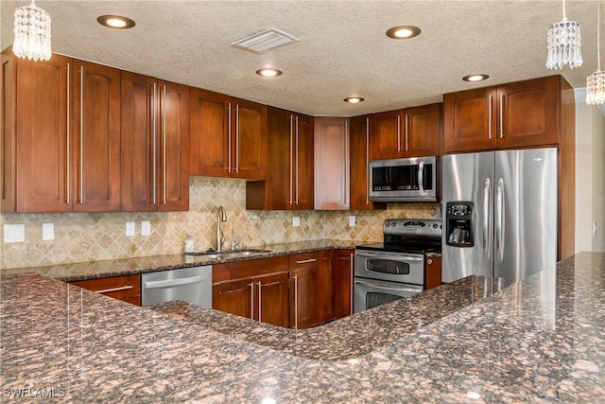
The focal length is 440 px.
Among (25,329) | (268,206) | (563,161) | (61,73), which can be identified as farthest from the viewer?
(268,206)

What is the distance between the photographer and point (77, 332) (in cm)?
113

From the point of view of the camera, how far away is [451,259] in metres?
3.87

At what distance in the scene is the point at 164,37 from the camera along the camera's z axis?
2.61 metres

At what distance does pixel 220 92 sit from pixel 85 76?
116cm

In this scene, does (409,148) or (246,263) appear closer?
(246,263)

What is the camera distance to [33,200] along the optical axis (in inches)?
108

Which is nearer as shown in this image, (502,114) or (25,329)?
(25,329)

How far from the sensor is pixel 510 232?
11.6ft

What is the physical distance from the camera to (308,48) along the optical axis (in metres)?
2.80

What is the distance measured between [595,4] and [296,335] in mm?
2142

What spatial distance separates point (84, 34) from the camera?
2561 mm

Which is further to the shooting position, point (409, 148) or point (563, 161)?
point (409, 148)

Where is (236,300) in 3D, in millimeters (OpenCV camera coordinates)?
(-538, 806, 3643)

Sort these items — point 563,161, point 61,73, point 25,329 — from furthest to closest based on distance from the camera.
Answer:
point 563,161, point 61,73, point 25,329

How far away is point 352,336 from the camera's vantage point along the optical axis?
1.40 metres

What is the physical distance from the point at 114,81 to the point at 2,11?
94 cm

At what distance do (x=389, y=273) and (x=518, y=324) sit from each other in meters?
3.17

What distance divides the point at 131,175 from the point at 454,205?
104 inches

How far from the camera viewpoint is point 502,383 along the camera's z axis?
2.49ft

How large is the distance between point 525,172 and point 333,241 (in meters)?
2.39

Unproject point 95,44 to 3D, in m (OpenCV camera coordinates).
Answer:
(-1.27, -0.96, 2.72)

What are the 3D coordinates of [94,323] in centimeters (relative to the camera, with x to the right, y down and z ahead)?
(-57, 33, 122)
